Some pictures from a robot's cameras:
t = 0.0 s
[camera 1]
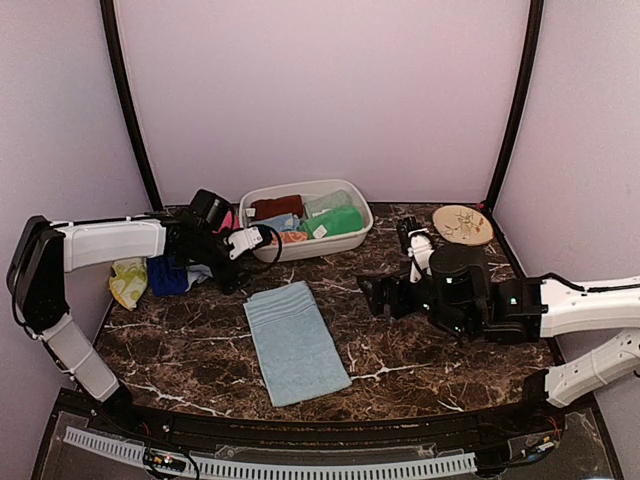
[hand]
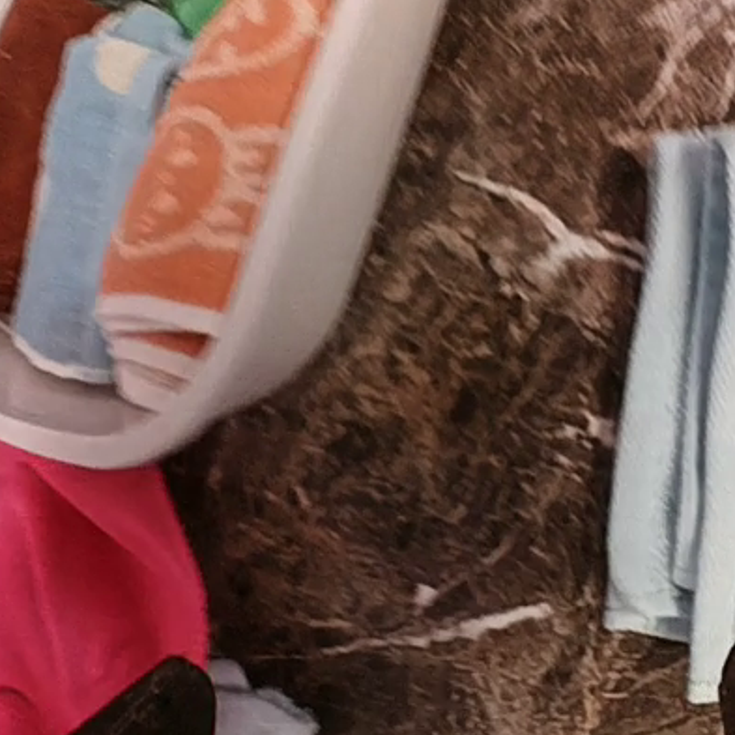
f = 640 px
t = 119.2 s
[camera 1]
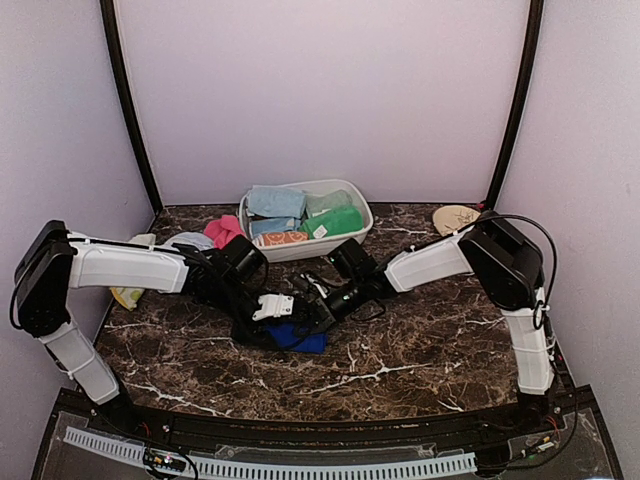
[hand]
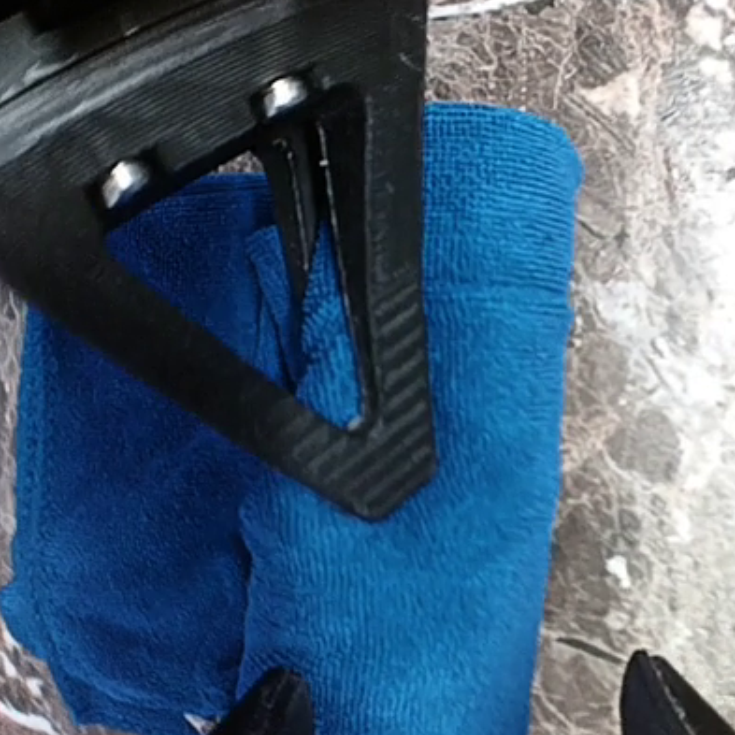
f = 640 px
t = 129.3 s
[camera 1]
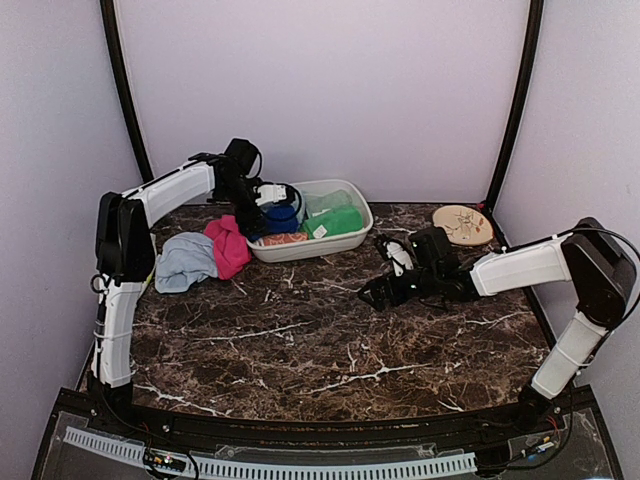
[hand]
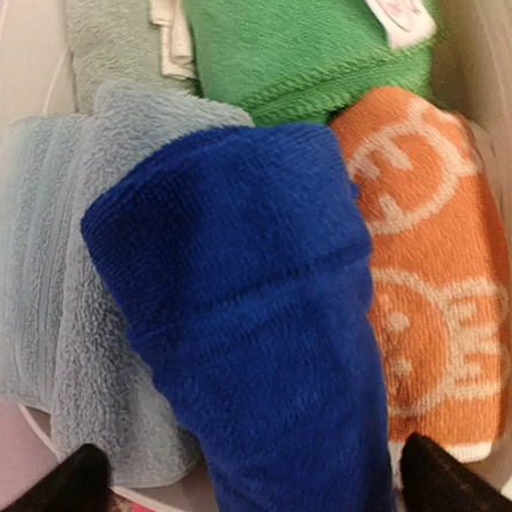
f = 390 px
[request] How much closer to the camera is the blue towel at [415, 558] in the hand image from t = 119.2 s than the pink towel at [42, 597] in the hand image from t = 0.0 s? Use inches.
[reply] 3
